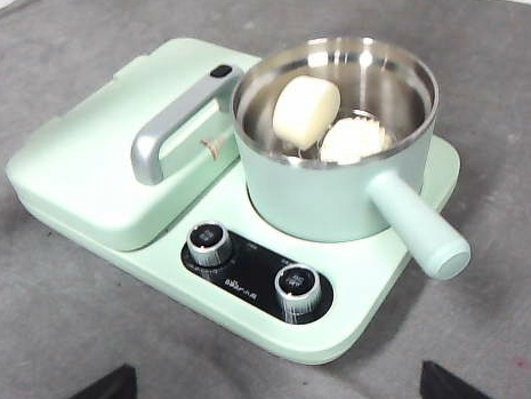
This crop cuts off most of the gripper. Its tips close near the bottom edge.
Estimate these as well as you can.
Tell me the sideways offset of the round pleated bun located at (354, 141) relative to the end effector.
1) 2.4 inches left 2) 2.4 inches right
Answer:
2)
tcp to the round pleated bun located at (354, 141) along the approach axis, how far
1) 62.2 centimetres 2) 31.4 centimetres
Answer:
2)
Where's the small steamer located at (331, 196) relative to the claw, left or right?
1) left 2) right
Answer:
2)
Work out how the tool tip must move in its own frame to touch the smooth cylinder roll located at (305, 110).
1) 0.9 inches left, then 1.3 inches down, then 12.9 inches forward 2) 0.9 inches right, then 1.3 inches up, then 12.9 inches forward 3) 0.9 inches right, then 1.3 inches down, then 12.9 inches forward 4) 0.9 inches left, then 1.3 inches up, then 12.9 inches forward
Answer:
2)
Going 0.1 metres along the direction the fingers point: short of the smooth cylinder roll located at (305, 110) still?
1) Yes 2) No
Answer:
1)
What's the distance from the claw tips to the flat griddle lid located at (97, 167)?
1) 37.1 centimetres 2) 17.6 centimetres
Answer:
1)
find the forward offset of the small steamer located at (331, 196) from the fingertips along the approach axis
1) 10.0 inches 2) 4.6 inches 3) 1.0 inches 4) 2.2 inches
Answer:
1)
